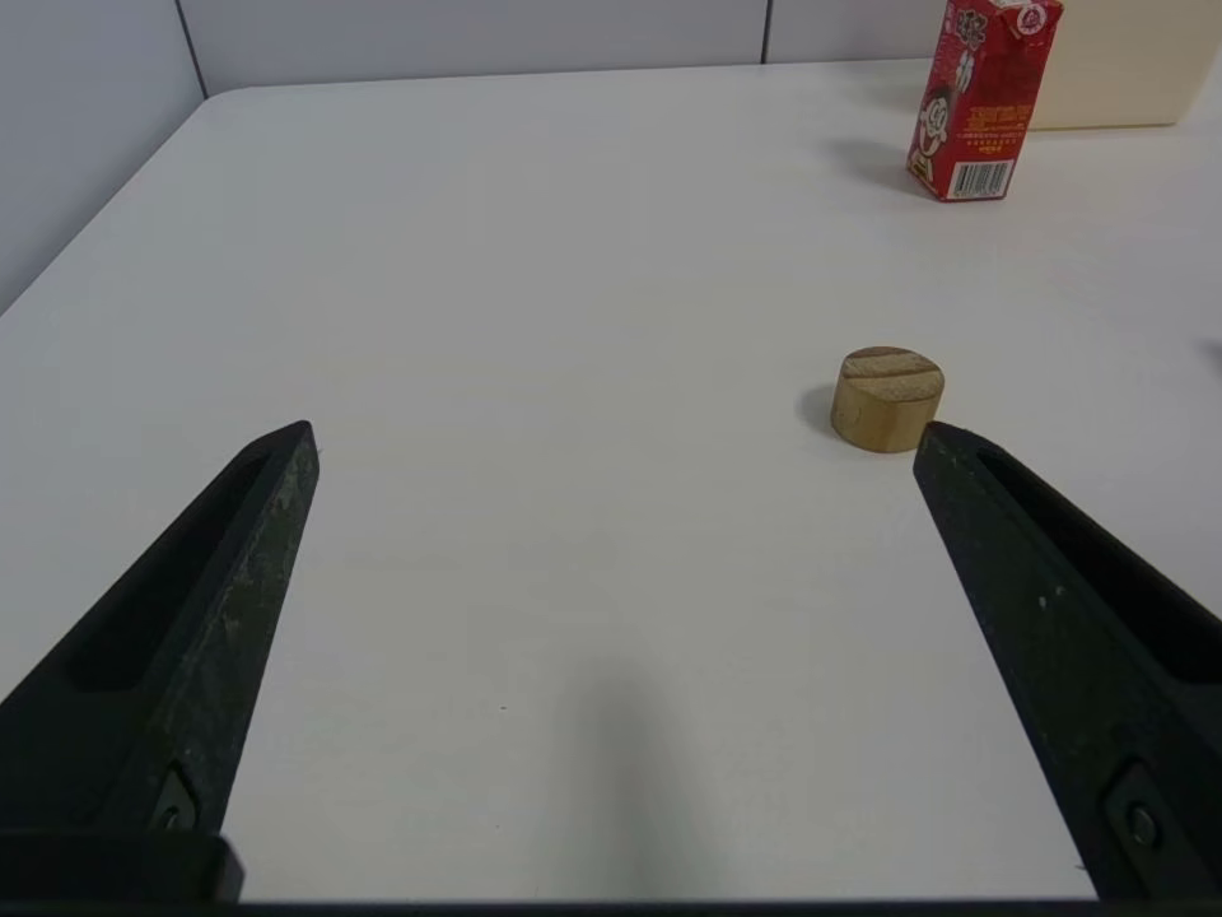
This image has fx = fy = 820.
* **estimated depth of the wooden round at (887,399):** 25.2 centimetres
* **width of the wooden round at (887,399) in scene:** 3.1 centimetres
